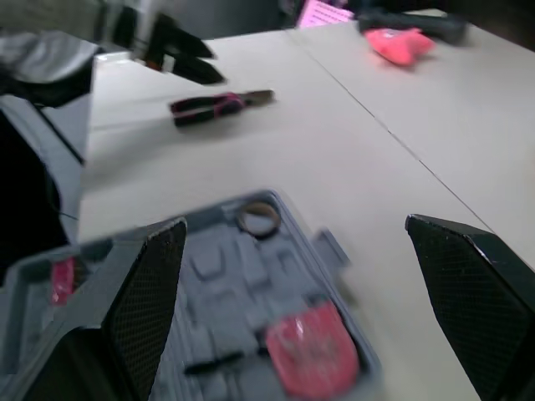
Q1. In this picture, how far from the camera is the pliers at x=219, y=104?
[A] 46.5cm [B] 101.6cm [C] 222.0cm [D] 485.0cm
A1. A

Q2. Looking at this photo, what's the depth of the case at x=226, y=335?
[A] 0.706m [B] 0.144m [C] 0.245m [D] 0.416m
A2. C

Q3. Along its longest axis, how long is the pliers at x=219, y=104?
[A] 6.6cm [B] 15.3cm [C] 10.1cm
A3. B

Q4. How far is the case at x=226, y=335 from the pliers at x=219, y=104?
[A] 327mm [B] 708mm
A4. A

